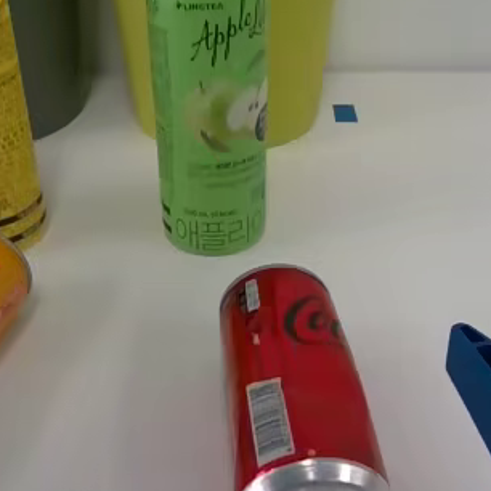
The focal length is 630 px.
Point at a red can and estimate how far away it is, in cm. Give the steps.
Pixel: (300, 416)
Endpoints: (230, 421), (369, 411)
Span in the image = √((369 - 230)² + (421 - 411)²) = 139 px
Real span ≈ 4.7 cm
Distance from the camera = focal length × real span / span in the image = 630 × 4.7 / 139 = 21.3 cm
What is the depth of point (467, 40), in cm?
61.5
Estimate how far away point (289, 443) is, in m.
0.19
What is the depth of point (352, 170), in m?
0.46
